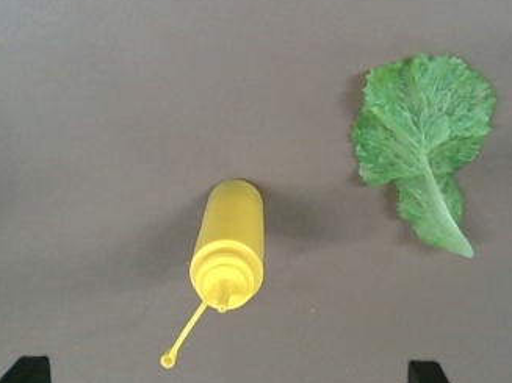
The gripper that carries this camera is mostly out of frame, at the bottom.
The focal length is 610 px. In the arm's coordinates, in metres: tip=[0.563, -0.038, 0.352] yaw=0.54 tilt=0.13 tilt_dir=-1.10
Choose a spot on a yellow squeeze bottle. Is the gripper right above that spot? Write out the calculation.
Yellow squeeze bottle: at (227, 264)
Where the gripper would land: (260, 123)
Offset right in the picture ~ -0.020 m
Offset up in the picture ~ -0.062 m
Picture right, in the arm's axes = (cos(yaw), sin(yaw)) = (cos(0.54), sin(0.54)) = (0.858, 0.514)
Picture up, in the arm's axes = (-sin(yaw), cos(yaw)) = (-0.514, 0.858)
Move = offset right * picture right + offset up * picture up = -0.020 * (0.858, 0.514) + (-0.062) * (-0.514, 0.858) = (0.015, -0.063) m
Goal = tip + move = (0.563, -0.038) + (0.015, -0.063) = (0.578, -0.101) m
Length of the move = sqrt(0.015**2 + (-0.063)**2) = 0.065 m
Lined up (within 0.02 m)? 0.065 >= 0.02, so no
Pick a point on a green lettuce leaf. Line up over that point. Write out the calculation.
Green lettuce leaf: at (421, 124)
Where the gripper would land: (260, 123)
Offset right in the picture ~ 0.129 m
Offset up in the picture ~ 0.003 m
Picture right, in the arm's axes = (cos(yaw), sin(yaw)) = (cos(0.54), sin(0.54)) = (0.858, 0.514)
Picture up, in the arm's axes = (-sin(yaw), cos(yaw)) = (-0.514, 0.858)
Move = offset right * picture right + offset up * picture up = 0.129 * (0.858, 0.514) + 0.003 * (-0.514, 0.858) = (0.109, 0.069) m
Goal = tip + move = (0.563, -0.038) + (0.109, 0.069) = (0.672, 0.031) m
Length of the move = sqrt(0.109**2 + 0.069**2) = 0.129 m
Lined up before moving (within 0.02 m)? 0.129 >= 0.02, so no
